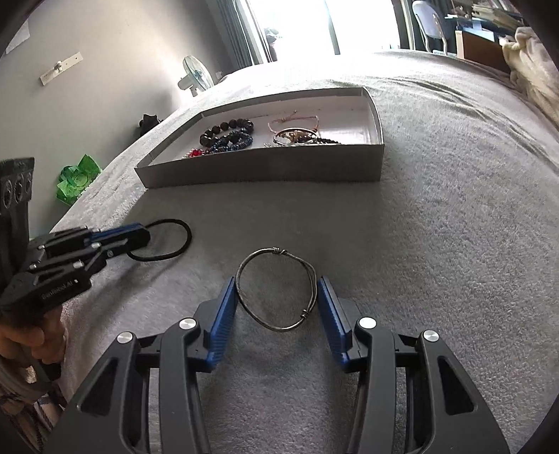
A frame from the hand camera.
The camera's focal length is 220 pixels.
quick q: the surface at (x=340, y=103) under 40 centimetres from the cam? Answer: yes
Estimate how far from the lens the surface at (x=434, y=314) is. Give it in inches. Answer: The surface at (x=434, y=314) sits about 3.4 inches away.
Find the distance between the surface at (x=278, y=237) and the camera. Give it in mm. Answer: Approximately 151 millimetres.
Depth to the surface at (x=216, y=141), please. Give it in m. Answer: 0.277 metres.
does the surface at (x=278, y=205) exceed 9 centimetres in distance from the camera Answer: yes
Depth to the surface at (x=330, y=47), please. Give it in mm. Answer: Estimated at 1918 millimetres.
